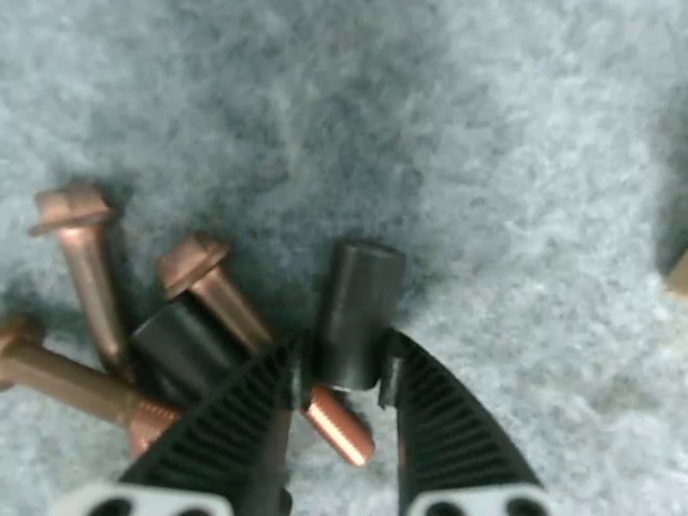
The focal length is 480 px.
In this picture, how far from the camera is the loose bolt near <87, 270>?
115 mm.
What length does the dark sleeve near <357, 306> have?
35 mm.
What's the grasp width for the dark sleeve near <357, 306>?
17 mm.
